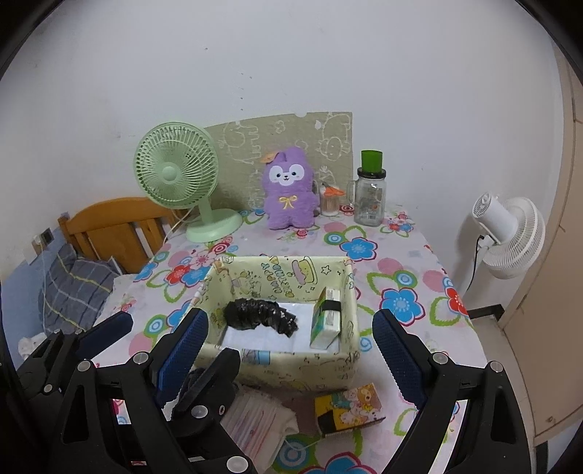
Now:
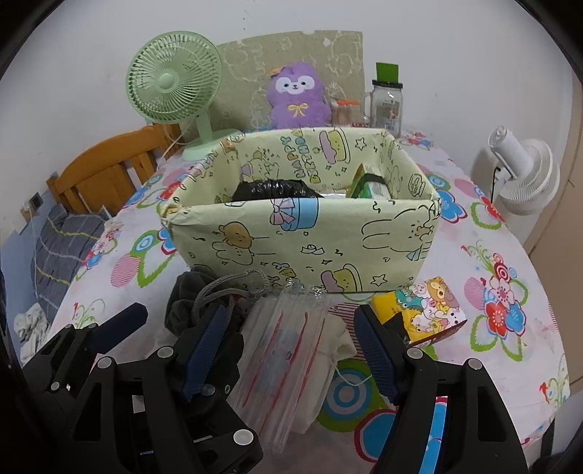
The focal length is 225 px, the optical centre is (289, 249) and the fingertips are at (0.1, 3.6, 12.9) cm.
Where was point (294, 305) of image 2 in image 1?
[257, 405]
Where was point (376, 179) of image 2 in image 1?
[333, 307]
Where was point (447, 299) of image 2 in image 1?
[373, 402]
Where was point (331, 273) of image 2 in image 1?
[286, 382]
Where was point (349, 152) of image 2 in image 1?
[316, 276]
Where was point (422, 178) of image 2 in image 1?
[354, 323]
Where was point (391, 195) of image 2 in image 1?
[342, 322]
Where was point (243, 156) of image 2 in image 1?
[233, 273]
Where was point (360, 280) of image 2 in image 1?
[307, 386]
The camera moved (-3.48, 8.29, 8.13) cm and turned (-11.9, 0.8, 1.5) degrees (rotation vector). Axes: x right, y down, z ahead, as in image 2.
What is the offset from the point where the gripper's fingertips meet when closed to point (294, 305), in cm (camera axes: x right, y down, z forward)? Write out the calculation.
Match in image 1: (257, 405)
Lens distortion: too large to triangulate
Estimated depth ≈ 13.4 cm
Right of the camera = (x - centre x) · depth / focal length = (294 - 289) · 13.4 / 225 = 0.3 cm
Down from the camera = (y - centre y) · depth / focal length = (305 - 249) · 13.4 / 225 = 3.3 cm
From the fingertips = (right, down, depth) - fingertips = (0.3, 3.3, 13.4) - (0.1, 3.6, 12.9) = (0.2, -0.3, 0.5) cm
Between the fingers? maybe
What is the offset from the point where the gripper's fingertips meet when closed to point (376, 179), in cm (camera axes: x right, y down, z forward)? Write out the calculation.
Match in image 1: (333, 307)
Lens distortion: too large to triangulate
Estimated depth ≈ 20.7 cm
Right of the camera ≈ 8.8 cm
Down from the camera ≈ -7.0 cm
From the fingertips = (right, down, depth) - fingertips = (8.8, -7.0, 20.7) - (0.1, 3.6, 12.9) = (8.7, -10.6, 7.8) cm
Between the fingers? no
